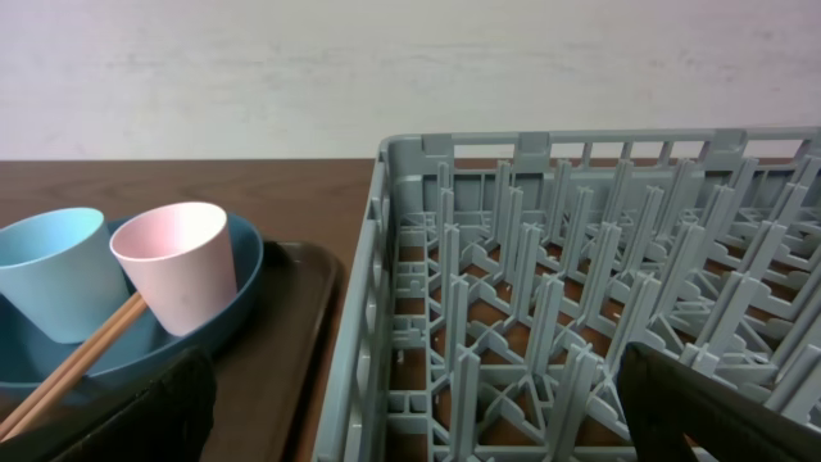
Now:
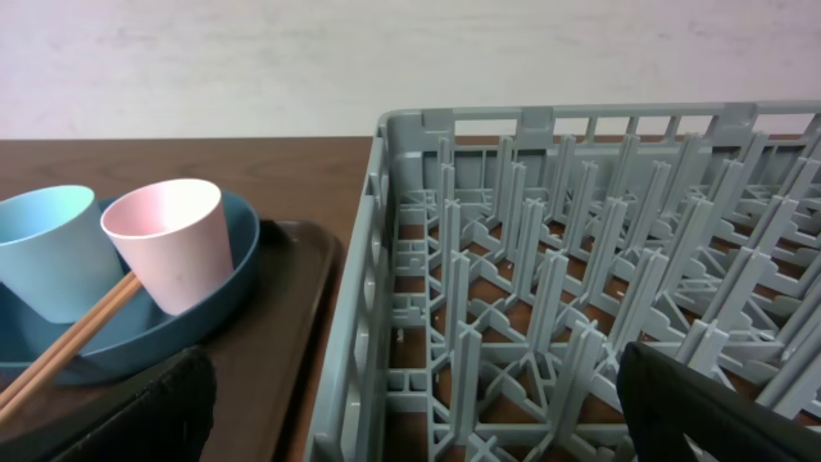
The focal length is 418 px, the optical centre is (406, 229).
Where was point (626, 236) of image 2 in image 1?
[622, 259]
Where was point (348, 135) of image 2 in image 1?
[350, 157]
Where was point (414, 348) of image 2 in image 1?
[415, 369]
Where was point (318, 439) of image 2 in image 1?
[322, 459]
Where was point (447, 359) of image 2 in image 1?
[446, 381]
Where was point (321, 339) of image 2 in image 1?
[322, 360]
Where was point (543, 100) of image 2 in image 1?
[540, 125]
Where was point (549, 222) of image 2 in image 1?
[547, 244]
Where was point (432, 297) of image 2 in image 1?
[432, 318]
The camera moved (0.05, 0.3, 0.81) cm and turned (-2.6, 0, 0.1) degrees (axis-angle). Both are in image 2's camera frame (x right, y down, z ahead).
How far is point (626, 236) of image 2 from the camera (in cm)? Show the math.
Match in image 1: (622, 259)
Lens distortion: small
Without the rotation = (622, 259) rotated by (2.6, 0, -0.1) degrees = (622, 240)
Disparity in x = 622 - 626 = -4 px, too small to triangulate
Estimated depth ≈ 34.9 cm
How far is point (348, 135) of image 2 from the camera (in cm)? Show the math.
Match in image 1: (350, 157)
Lens distortion: small
Without the rotation = (350, 157) rotated by (2.6, 0, -0.1) degrees = (349, 137)
Disparity in y = 137 - 135 = 2 px, too small to triangulate
Estimated depth ≈ 60.0 cm
